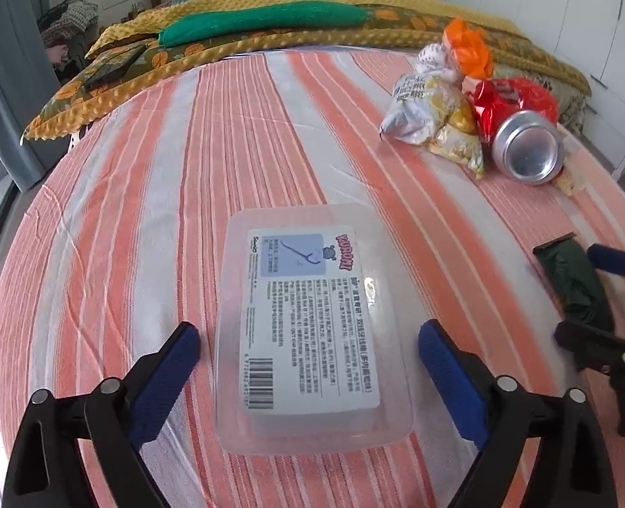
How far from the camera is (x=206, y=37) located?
31.2 centimetres

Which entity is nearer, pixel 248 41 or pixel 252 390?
pixel 252 390

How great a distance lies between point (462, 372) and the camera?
7.5 centimetres

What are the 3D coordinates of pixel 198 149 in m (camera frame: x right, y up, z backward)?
(-0.085, 0.078, -0.193)

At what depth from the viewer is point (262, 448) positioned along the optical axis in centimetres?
8.9

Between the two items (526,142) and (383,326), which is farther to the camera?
(526,142)

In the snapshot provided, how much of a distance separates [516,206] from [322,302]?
0.548 feet

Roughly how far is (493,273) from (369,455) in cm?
11.0

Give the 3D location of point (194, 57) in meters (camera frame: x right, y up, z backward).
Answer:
(-0.168, 0.280, -0.315)

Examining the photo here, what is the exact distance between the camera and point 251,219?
0.500ft

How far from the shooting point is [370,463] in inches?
3.37

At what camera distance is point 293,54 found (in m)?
0.313

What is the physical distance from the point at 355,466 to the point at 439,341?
5.7 cm

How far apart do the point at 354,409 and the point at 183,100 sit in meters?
0.306

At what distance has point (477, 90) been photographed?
16.3 cm

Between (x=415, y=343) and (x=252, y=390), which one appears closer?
(x=252, y=390)

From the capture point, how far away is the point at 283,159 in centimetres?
18.3
